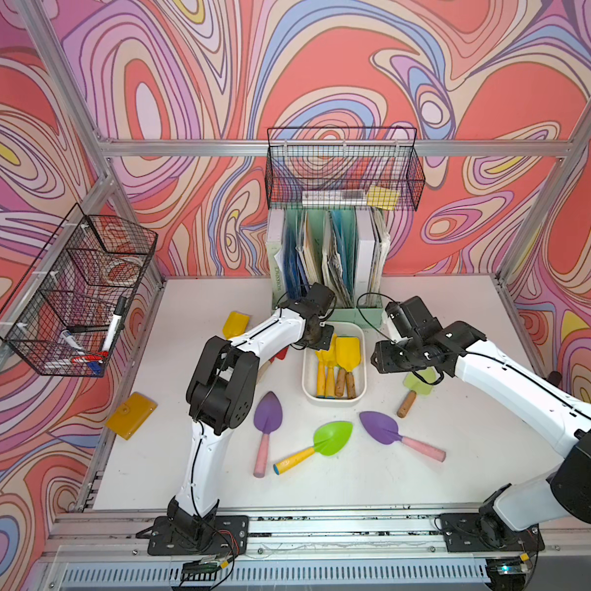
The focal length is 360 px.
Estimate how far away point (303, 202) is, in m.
0.852
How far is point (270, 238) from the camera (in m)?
0.951
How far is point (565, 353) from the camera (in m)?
0.969
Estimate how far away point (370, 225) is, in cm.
98.7
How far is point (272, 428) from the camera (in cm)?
89.5
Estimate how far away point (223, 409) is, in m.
0.557
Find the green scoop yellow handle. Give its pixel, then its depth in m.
(329, 439), 0.878 m
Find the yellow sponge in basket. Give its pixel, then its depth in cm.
(379, 196), 92.7 cm
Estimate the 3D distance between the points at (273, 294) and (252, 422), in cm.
36.9
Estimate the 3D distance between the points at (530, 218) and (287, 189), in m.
0.729
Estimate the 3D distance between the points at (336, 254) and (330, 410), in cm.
41.3
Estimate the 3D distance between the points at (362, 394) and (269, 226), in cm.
50.7
